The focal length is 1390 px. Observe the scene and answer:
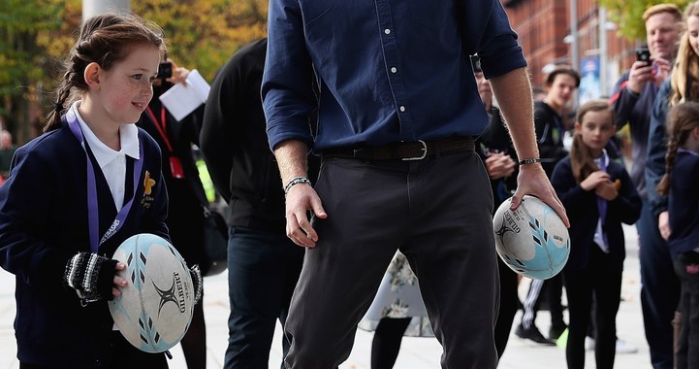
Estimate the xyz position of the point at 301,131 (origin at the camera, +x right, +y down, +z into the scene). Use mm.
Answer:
(-149, -166, 4360)

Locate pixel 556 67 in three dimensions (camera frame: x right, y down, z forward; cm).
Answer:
(143, -81, 961)

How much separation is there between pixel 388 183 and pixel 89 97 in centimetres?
97

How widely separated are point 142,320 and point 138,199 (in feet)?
1.42

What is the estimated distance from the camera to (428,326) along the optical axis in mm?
6882

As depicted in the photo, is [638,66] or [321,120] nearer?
[321,120]

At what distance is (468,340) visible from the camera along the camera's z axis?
4.22 metres

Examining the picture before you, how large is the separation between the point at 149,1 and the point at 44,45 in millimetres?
3233

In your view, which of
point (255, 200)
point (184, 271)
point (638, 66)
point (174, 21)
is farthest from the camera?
point (174, 21)

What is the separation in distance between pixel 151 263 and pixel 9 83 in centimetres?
3212

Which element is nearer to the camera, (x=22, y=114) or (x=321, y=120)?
(x=321, y=120)

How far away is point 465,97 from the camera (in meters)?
4.35

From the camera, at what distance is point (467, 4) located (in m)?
4.34

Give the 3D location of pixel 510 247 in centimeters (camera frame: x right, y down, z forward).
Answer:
(51, 20, 442)

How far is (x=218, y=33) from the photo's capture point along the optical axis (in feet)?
133

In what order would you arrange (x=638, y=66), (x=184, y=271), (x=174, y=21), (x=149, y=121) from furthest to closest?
(x=174, y=21)
(x=638, y=66)
(x=149, y=121)
(x=184, y=271)

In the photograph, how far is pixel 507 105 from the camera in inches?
174

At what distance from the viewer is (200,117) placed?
7.31 m

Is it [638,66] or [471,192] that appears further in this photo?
[638,66]

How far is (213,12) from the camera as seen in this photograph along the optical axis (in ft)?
131

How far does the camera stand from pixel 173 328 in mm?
4055

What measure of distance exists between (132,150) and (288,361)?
817 millimetres

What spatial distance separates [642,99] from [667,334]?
1.47 meters
